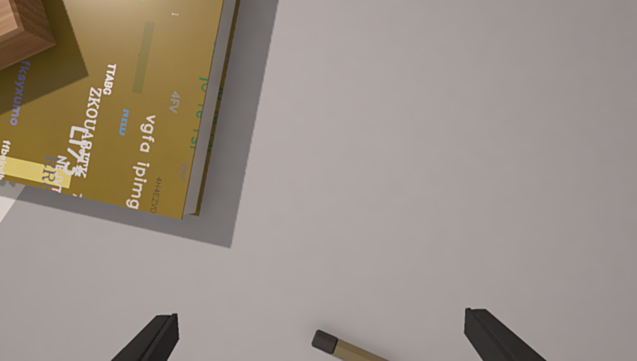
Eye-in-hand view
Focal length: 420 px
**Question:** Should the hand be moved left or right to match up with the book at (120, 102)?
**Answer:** left

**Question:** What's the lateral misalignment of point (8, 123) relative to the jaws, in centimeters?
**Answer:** left by 15.6 centimeters

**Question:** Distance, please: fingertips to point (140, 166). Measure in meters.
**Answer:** about 0.123 meters

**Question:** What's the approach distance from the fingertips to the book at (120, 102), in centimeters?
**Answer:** about 8.5 centimeters

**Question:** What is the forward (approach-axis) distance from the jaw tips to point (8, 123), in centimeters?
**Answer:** about 9.3 centimeters

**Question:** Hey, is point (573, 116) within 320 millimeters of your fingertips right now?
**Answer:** yes

